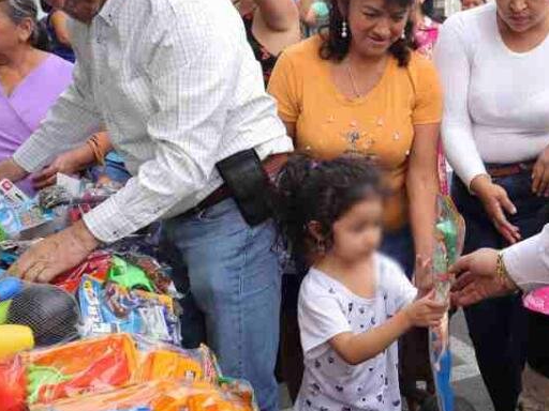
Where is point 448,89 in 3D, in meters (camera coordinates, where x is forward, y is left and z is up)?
(3.08, -0.68, 0.46)

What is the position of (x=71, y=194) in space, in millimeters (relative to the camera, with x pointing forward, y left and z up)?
(2852, 667, 34)

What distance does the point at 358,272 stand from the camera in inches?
100

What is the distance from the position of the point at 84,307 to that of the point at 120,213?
0.31 m

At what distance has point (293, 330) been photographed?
332cm

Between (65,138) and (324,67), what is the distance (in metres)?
0.97

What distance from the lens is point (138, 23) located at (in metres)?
2.40

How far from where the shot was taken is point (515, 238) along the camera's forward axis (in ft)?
9.29

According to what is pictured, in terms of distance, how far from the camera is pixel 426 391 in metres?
3.27

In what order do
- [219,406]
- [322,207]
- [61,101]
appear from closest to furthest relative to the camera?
[219,406]
[322,207]
[61,101]

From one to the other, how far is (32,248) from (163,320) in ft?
1.45

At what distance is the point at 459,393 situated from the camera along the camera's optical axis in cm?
385

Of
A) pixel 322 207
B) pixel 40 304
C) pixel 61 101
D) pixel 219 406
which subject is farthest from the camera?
pixel 61 101

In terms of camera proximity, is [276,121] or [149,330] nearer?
[149,330]

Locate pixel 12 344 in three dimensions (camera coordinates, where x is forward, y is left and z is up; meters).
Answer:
(1.89, 0.57, -0.31)

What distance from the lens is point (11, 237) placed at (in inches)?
107

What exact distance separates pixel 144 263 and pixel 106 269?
0.76 ft

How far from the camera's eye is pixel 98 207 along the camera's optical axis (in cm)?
245

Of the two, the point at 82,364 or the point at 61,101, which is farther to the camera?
the point at 61,101

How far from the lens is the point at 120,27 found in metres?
2.45

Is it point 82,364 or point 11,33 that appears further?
point 11,33

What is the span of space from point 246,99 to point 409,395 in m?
1.54

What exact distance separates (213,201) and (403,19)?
94cm
